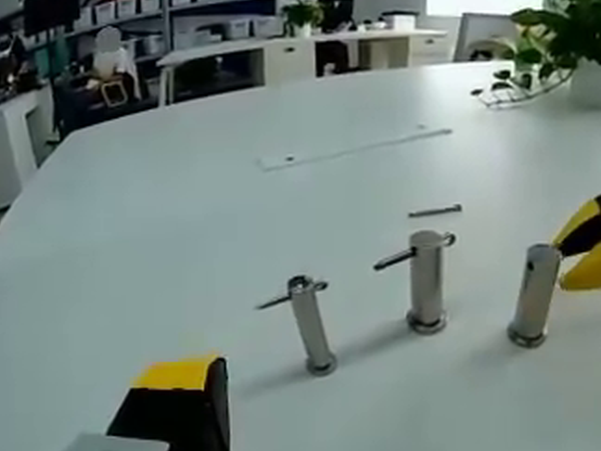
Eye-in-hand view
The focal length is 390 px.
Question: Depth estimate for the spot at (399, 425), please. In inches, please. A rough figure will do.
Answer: That's 7 inches.

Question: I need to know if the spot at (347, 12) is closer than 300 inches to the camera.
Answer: Yes.

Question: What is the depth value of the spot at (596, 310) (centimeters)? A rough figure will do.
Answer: Roughly 21 centimeters from the viewpoint.

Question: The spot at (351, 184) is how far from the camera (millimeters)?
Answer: The camera is 434 millimeters from the spot at (351, 184).

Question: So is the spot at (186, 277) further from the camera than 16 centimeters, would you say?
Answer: Yes.

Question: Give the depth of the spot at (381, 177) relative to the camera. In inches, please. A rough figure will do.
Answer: Roughly 17 inches.

